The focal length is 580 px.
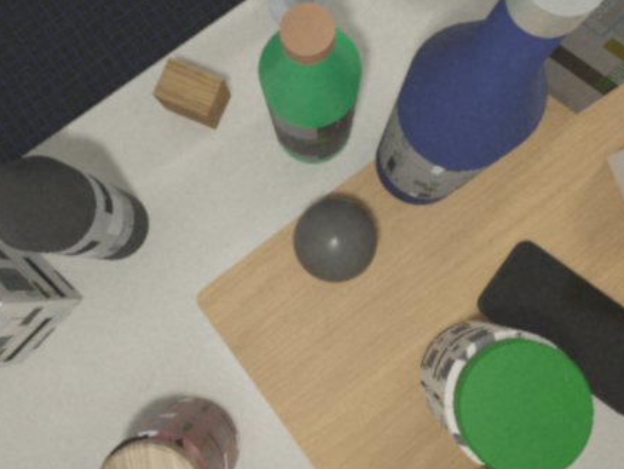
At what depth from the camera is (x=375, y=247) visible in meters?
0.440

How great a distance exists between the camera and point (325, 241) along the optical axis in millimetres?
421

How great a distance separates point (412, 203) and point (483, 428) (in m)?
0.193

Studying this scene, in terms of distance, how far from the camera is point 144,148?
497 mm

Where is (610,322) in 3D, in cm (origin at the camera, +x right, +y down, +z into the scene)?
(24.1, 7.1, 46.8)

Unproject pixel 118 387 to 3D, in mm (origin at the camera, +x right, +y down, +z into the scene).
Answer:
(-159, 125, 481)

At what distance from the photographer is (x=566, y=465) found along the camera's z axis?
0.349 metres

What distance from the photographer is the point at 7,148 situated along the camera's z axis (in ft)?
3.926

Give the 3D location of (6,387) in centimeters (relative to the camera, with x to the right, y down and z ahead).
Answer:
(-25.3, 12.5, 48.3)

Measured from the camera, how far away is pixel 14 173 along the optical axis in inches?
12.17

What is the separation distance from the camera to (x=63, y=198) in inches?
13.39

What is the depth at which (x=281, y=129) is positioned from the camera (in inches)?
16.16

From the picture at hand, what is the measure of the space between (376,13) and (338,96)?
19.5 cm

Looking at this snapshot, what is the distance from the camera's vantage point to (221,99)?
0.476m
